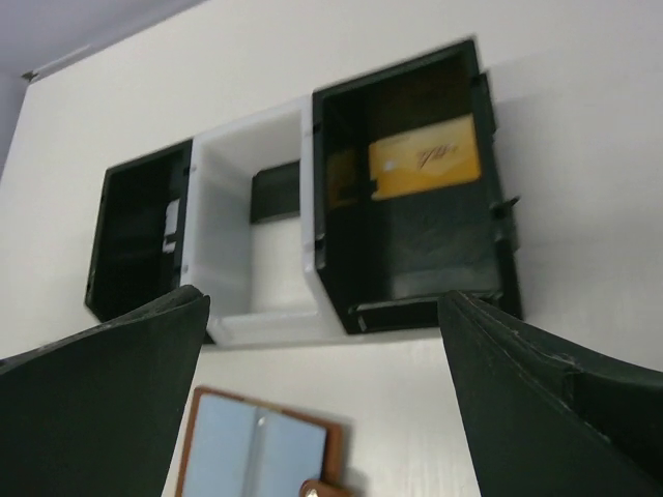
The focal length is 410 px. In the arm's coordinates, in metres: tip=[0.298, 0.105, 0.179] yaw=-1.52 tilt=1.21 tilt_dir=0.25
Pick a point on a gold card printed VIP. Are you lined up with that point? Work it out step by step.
Gold card printed VIP: pixel (436, 155)
Going straight down, the gripper lands at: (423, 328)
Offset right in the picture: about 0.012 m
Offset up in the picture: about 0.138 m
Picture right, in the arm's axes = (cos(yaw), sin(yaw)) = (cos(-1.52), sin(-1.52)) = (0.051, -0.999)
Picture up, in the arm's axes = (-sin(yaw), cos(yaw)) = (0.999, 0.051)
Move = offset right * picture right + offset up * picture up = 0.012 * (0.051, -0.999) + 0.138 * (0.999, 0.051) = (0.138, -0.005) m
Target = tip + move = (0.298, 0.105) + (0.138, -0.005) = (0.436, 0.100) m
Distance to move = sqrt(0.138^2 + (-0.005)^2) = 0.138 m
Lined up (within 0.02 m)? 0.138 >= 0.02, so no
